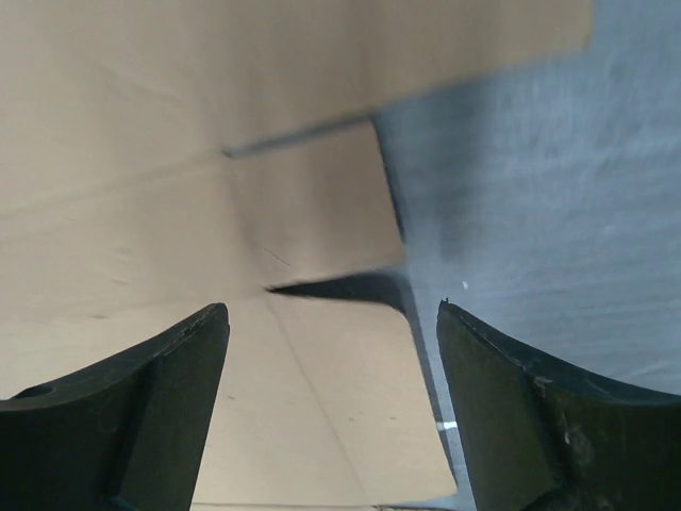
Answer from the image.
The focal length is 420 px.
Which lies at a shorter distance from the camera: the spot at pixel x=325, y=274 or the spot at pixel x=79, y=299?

Comparing the spot at pixel x=325, y=274 and the spot at pixel x=79, y=299, the smaller distance from the camera belongs to the spot at pixel x=325, y=274.

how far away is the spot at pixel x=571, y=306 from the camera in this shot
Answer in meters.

Along the camera's viewing axis, the spot at pixel x=571, y=306 is 0.17 metres out.

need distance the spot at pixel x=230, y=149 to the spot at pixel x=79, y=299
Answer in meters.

The distance from the spot at pixel x=230, y=149 to the spot at pixel x=79, y=299 is 0.13 metres.

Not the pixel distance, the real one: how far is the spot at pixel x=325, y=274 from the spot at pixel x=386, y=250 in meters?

As the crow flies, the spot at pixel x=325, y=274 to the spot at pixel x=386, y=250 is 0.03 metres.

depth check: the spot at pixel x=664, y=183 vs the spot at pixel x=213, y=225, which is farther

Comparing the spot at pixel x=213, y=225 and the spot at pixel x=664, y=183, the more distant object is the spot at pixel x=213, y=225.

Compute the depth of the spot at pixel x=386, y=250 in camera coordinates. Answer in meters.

Seen from the camera, the spot at pixel x=386, y=250 lies at a depth of 0.17 metres.

